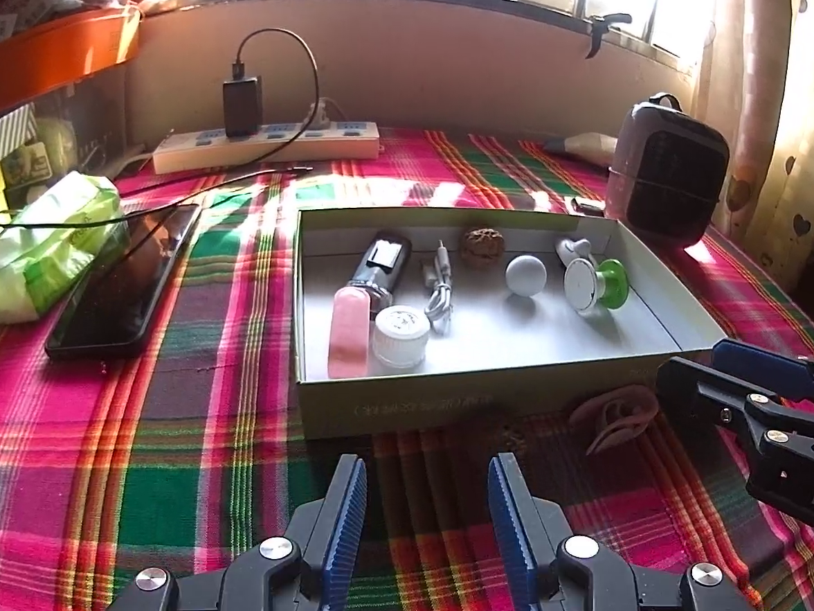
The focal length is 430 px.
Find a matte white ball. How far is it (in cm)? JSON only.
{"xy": [525, 276], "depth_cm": 25.3}
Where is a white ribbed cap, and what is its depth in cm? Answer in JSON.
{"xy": [401, 337], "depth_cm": 19.5}
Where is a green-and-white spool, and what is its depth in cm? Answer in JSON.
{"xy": [597, 285], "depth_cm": 24.0}
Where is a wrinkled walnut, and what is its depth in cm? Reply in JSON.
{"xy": [484, 244], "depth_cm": 25.9}
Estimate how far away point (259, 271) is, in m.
0.252
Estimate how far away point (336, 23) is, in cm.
42.9
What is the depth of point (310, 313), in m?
0.228
